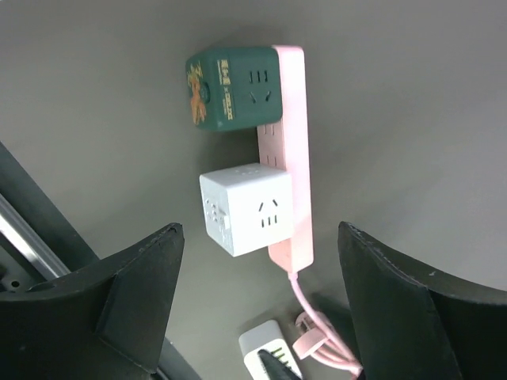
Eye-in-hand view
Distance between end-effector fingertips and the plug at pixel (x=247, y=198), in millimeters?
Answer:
About 94 mm.
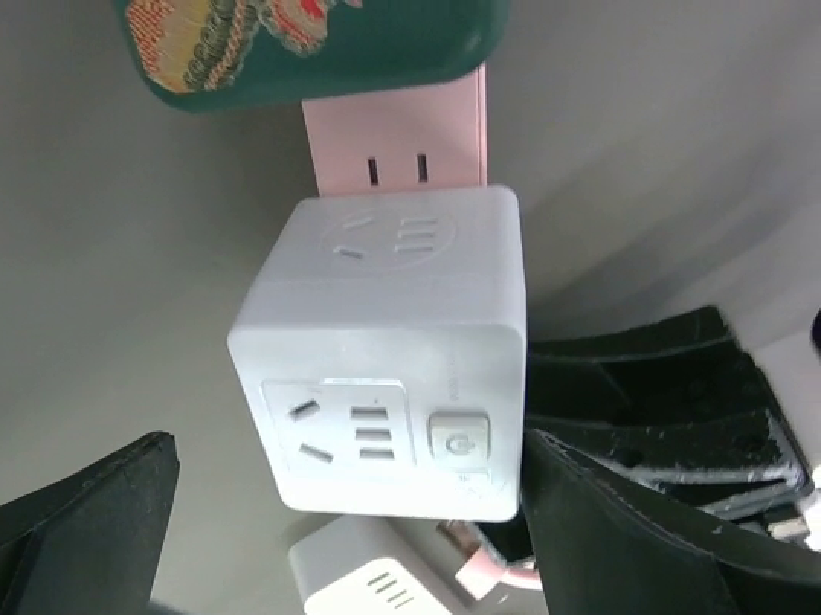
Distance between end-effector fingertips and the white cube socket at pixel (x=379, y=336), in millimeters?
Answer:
About 45 mm.
